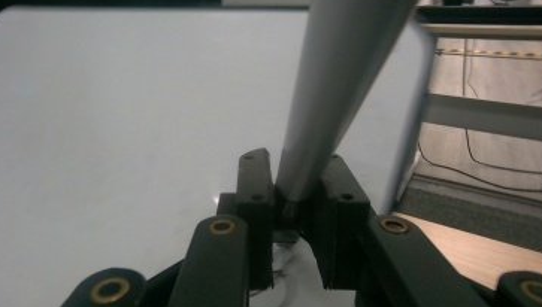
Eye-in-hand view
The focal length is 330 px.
Could you estimate how far the surface at (x=323, y=306) is from the camera? A rough figure will do. 11 centimeters
The surface at (x=178, y=66) — depth? A rough figure will do. 18 centimeters
Looking at this photo, is the surface at (x=12, y=38) farther from the camera than the surface at (x=439, y=109)? Answer yes or no. no
In this photo, does the surface at (x=278, y=185) lie less than 4 centimeters from the point the shot was taken from? Answer yes or no. no
How far into the scene is the surface at (x=293, y=243), counting from the camera? A rough figure will do. 10 centimeters
